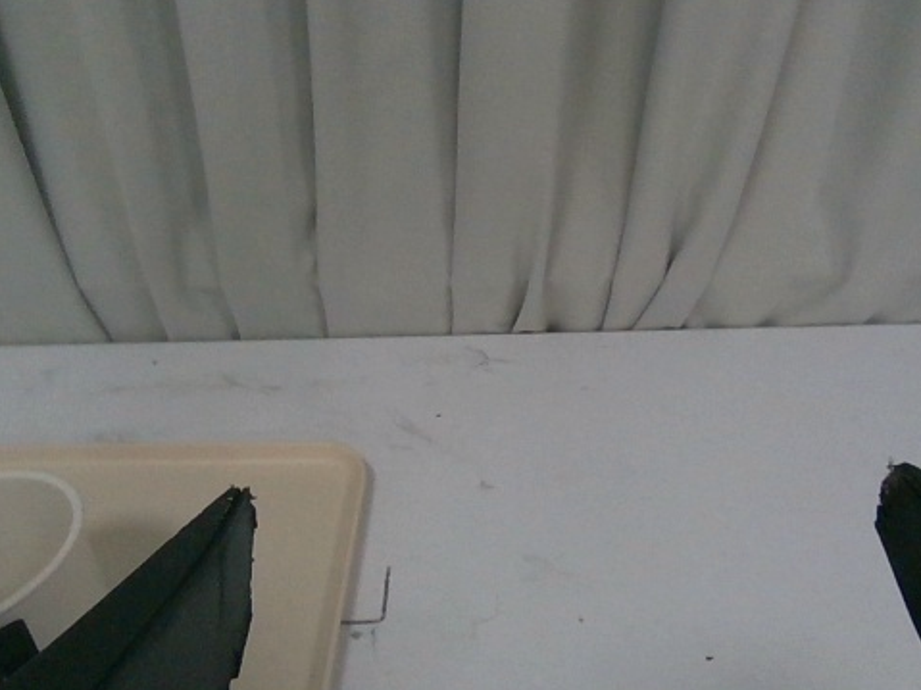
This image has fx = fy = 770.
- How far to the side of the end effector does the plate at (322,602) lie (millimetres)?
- For the plate at (322,602): 87 mm to the left.
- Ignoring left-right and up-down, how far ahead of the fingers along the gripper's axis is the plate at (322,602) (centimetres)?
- Still 19.3 cm.
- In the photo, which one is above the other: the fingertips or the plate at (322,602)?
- The fingertips appear above the plate at (322,602) in the photo.
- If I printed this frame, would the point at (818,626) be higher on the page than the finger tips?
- No.
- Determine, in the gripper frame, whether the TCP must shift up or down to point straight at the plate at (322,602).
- For pointing at the plate at (322,602), the required vertical shift in the tool frame is down.
